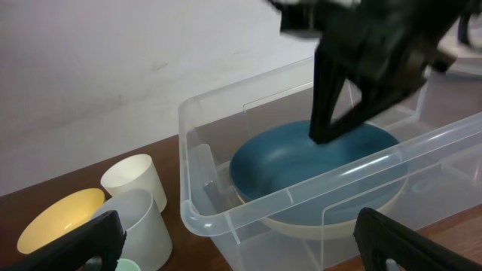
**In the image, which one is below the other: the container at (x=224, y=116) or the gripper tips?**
The gripper tips

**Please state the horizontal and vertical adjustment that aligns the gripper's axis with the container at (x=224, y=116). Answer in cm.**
Left 2.8 centimetres and down 7.6 centimetres

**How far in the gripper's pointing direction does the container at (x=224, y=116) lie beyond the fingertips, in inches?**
About 12.1 inches

